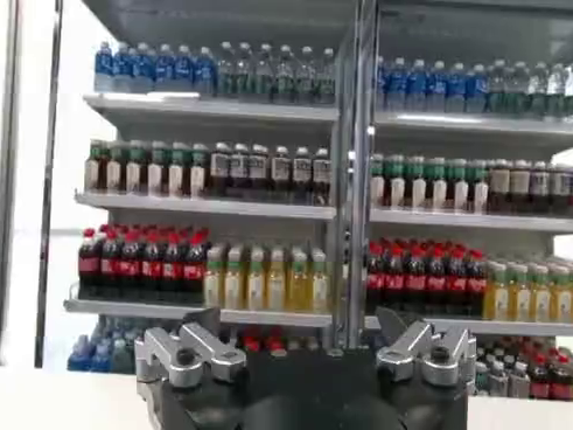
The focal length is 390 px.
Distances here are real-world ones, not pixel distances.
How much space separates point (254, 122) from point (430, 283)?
85.0 cm

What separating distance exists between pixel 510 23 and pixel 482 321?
104.9 centimetres

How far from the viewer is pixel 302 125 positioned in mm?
1430

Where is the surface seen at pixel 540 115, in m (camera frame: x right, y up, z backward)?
(0.934, 0.366, -1.430)

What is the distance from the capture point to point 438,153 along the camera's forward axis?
163.2 cm

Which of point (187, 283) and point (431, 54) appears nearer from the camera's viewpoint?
point (187, 283)

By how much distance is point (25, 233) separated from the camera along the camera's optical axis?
187.1 cm

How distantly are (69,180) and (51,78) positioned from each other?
71.2cm

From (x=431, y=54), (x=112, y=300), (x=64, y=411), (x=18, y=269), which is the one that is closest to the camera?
(x=64, y=411)

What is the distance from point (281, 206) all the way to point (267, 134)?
1.339ft

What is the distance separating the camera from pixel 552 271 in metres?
1.353

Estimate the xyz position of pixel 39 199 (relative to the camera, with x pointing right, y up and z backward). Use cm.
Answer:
(-123.3, 7.9, -187.9)

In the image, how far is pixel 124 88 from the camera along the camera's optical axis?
1357 millimetres

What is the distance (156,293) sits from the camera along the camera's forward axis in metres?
1.282

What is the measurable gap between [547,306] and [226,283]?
1.106 meters

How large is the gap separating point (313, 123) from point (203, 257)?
611mm

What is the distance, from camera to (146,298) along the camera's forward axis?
126.6 centimetres

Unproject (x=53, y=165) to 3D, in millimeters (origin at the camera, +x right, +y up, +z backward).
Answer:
(-735, 156, -1191)

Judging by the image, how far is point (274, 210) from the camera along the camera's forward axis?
4.206 ft

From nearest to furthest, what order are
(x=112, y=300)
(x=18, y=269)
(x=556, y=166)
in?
(x=112, y=300) → (x=556, y=166) → (x=18, y=269)

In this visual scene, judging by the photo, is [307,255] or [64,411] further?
[307,255]

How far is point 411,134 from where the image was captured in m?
1.482

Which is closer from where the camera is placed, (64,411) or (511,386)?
(64,411)
